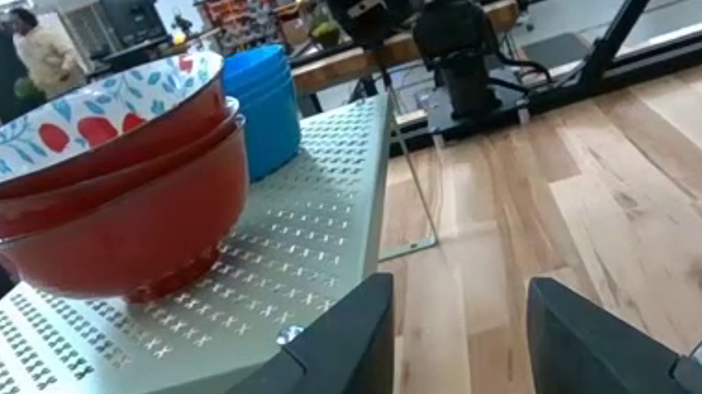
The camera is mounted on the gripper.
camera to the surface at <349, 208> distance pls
roughly 0.295 m
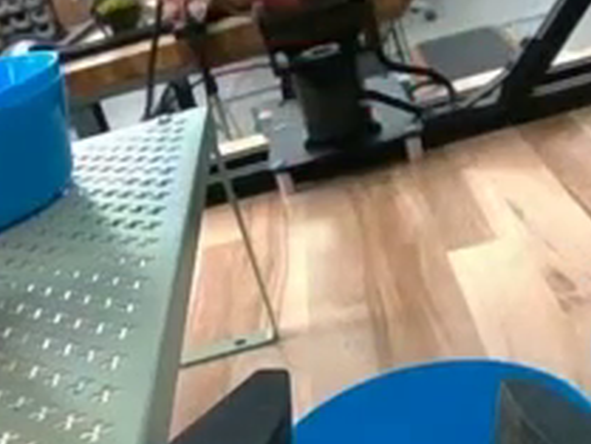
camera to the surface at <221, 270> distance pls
roughly 0.650 m
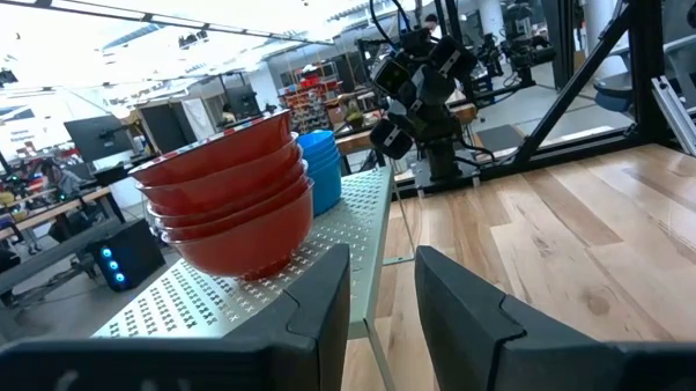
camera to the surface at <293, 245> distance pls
roughly 0.289 m
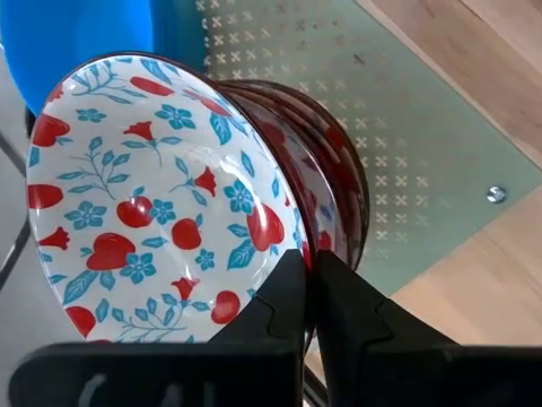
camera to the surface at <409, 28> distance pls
roughly 0.316 m
